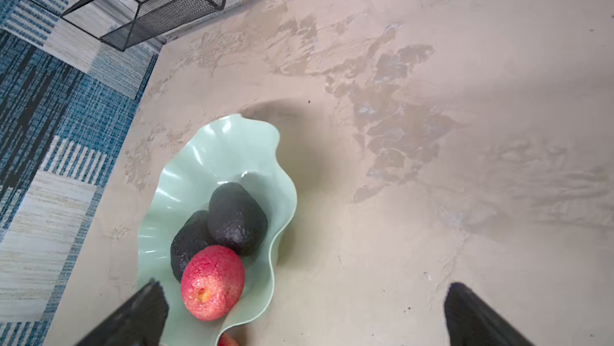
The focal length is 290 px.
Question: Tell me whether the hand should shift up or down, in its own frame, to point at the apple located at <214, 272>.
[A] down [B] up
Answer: A

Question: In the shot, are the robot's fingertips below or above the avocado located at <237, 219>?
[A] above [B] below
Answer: B

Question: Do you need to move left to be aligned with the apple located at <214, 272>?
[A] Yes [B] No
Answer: A

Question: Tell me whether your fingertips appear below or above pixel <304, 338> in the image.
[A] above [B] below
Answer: A

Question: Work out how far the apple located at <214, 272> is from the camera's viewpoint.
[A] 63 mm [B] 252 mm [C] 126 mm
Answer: B

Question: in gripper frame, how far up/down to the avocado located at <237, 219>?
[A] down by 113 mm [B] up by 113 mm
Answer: A

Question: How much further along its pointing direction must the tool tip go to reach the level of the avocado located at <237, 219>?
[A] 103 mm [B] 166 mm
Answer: B

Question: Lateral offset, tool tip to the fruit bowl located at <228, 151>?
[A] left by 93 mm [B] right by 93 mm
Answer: A

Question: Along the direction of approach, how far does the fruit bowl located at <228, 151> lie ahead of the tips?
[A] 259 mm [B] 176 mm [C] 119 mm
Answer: A

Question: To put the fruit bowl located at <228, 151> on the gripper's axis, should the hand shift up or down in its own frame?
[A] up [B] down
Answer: B

